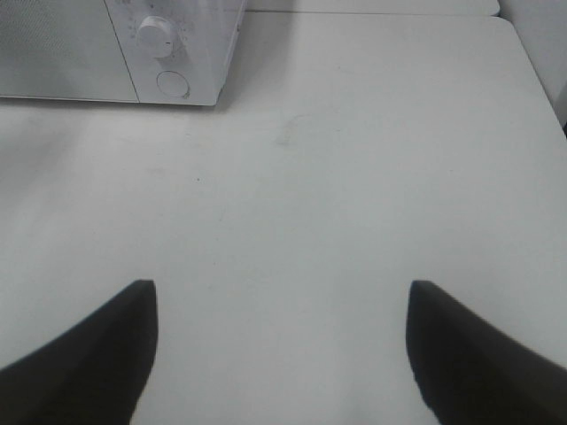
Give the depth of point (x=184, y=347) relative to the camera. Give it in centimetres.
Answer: 35.3 centimetres.
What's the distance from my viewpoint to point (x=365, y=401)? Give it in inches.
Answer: 12.8 inches.
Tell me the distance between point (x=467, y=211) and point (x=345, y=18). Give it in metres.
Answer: 0.369 metres.
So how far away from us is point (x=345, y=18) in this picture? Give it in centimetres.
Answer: 65.8 centimetres.
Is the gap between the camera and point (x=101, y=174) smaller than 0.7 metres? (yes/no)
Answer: Yes.
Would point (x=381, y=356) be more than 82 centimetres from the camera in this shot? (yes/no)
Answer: No.
